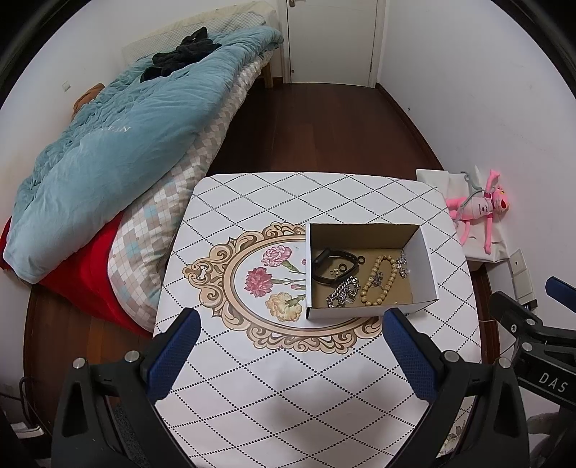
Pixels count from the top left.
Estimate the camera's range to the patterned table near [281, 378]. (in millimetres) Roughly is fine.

About 262 millimetres.

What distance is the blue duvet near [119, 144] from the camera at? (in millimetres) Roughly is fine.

About 315 millimetres.

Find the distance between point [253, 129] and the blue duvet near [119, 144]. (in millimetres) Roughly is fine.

About 1138 millimetres.

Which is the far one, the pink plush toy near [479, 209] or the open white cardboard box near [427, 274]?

The pink plush toy.

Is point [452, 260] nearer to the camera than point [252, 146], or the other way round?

Point [452, 260].

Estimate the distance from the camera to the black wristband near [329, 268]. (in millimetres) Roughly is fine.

About 339 millimetres.

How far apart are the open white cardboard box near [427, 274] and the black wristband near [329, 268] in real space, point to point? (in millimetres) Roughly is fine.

About 150 millimetres.

